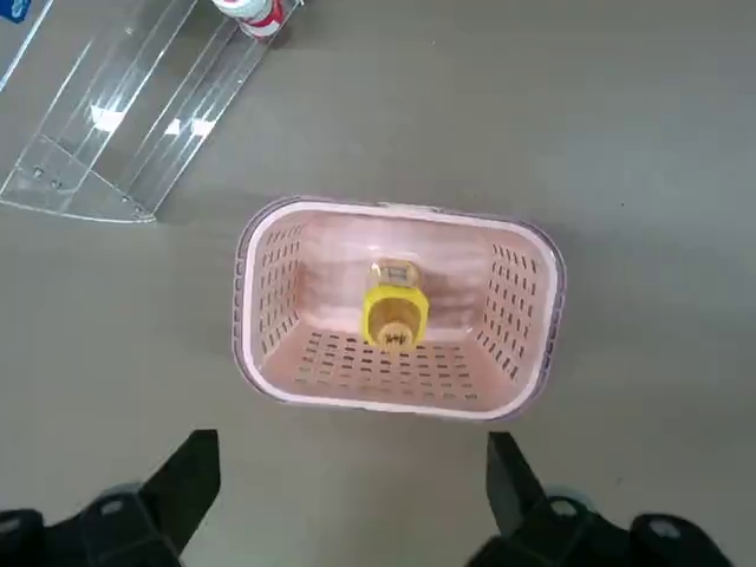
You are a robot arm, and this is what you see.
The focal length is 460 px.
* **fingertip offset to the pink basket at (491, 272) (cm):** 13.8 right; 2.1 up; 41.4 forward
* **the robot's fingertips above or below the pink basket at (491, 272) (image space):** below
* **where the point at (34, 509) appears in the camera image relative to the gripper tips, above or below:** below
